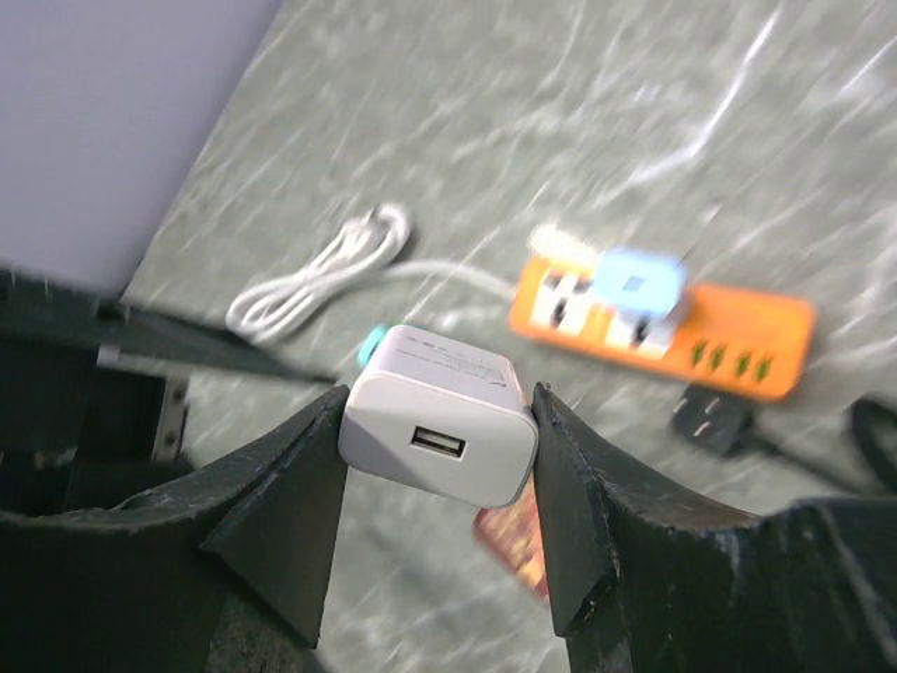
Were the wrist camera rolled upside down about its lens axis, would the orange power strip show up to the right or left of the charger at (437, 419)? left
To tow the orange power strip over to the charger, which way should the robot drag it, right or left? left
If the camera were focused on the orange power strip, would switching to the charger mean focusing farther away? no
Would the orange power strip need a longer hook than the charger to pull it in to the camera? yes
